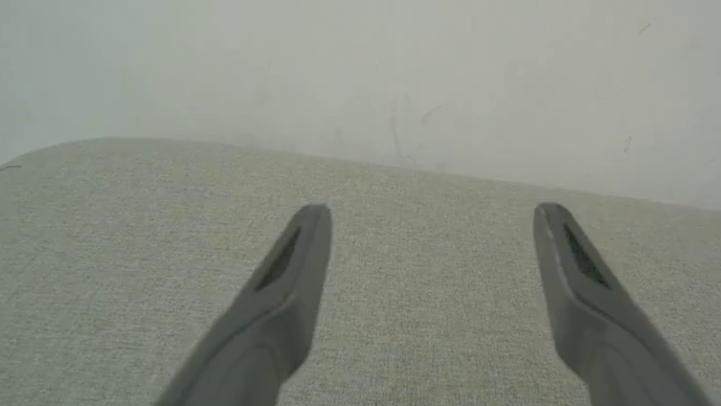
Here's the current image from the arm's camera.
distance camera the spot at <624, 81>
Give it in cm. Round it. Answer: 50
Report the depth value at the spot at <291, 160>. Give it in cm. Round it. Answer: 44
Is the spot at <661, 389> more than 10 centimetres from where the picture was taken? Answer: no
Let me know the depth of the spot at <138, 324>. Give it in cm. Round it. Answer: 27
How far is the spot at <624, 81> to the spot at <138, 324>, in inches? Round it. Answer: 19
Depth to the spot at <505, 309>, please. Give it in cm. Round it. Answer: 28
